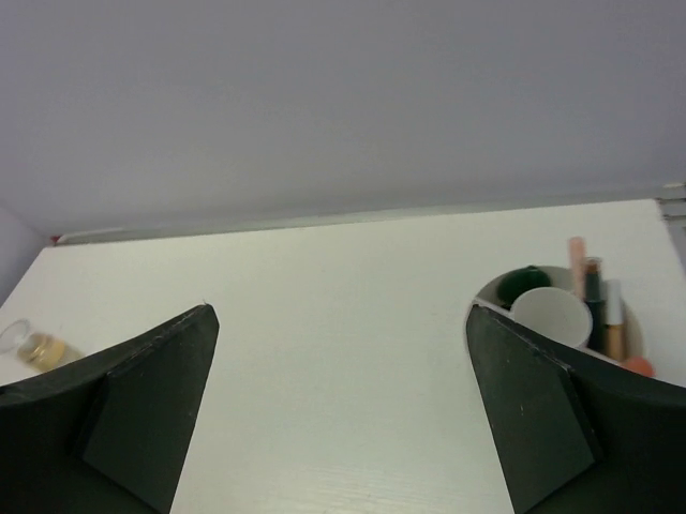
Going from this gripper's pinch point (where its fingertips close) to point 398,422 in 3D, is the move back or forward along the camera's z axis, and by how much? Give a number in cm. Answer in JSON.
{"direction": "forward", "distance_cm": 30.1}

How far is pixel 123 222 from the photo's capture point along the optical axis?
0.838 metres

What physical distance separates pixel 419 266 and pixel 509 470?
465 mm

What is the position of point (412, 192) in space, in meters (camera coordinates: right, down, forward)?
(0.110, -0.096, 0.640)

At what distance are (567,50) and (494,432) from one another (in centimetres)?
46.0

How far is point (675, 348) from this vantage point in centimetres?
41.5

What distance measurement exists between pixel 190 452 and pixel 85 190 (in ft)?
1.764

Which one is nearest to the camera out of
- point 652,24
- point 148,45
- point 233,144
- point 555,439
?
point 555,439

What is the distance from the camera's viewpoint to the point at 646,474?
2.42 inches

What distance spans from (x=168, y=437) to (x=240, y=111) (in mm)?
532

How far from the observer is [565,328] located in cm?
37.0

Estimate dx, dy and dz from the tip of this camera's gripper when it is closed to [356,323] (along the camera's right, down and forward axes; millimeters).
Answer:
(22, 67, 395)

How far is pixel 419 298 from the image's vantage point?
53.8 cm

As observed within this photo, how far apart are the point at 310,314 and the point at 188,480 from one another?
24.2cm

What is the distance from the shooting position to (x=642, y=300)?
17.84 inches

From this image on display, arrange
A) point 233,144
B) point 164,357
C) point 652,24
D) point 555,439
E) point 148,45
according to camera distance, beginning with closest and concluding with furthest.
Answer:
point 555,439 → point 164,357 → point 652,24 → point 148,45 → point 233,144

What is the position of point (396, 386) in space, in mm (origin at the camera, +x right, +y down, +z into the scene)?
(64, 148, 477)

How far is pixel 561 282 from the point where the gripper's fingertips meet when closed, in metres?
0.335

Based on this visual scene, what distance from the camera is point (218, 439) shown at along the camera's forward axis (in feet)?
1.642

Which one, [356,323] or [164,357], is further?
[356,323]

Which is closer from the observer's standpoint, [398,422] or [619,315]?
[619,315]

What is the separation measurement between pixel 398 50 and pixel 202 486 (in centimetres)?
53.8

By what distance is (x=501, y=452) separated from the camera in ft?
0.386

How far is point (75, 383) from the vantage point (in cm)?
7.8

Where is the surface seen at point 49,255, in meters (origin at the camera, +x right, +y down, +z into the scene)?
(-0.597, 0.000, 0.862)

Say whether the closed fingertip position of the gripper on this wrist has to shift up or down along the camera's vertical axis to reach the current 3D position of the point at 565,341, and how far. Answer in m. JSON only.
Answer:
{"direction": "down", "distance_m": 0.053}

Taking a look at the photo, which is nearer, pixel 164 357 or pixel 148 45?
pixel 164 357
